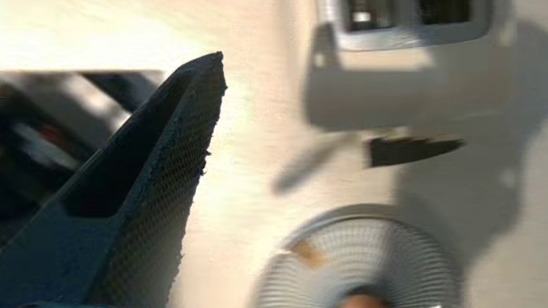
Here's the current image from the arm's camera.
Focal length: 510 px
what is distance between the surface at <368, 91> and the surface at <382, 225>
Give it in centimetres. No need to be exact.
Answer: 17cm
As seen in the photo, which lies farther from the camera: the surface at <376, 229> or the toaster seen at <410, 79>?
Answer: the surface at <376, 229>
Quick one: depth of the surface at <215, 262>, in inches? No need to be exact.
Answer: 17in
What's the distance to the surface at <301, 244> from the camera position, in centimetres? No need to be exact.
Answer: 41cm
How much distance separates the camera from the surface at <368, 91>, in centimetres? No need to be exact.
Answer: 26cm
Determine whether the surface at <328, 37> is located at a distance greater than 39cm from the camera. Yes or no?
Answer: no
